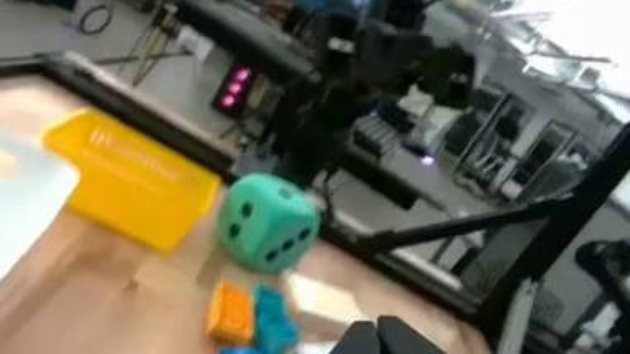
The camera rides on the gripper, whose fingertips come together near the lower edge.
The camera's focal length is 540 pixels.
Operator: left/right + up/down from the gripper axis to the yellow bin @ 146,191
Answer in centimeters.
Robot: 16.5 cm to the left, 5.8 cm down
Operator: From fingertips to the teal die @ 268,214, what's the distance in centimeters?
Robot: 44.8 cm
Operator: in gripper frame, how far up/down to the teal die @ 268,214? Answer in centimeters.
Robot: 10.0 cm down
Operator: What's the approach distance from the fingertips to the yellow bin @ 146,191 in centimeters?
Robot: 35.9 cm
